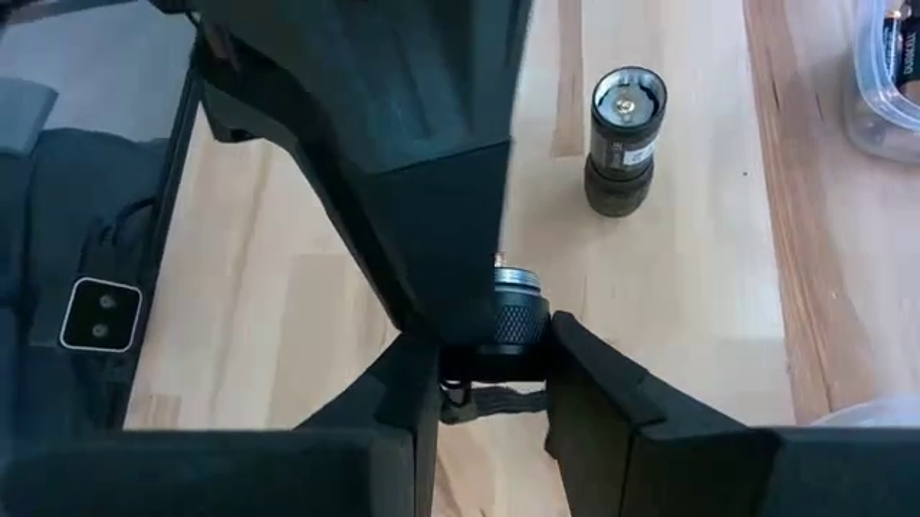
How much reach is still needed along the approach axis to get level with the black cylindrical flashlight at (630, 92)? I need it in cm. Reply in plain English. It's 10.3 cm.
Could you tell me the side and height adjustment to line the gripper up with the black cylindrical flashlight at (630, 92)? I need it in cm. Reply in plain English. Go 5.8 cm right and 5.3 cm up.
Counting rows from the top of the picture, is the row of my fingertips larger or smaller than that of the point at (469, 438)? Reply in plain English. The row number is smaller for the fingertips.
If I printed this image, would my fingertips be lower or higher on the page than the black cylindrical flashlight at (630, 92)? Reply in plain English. The fingertips are lower in the image.
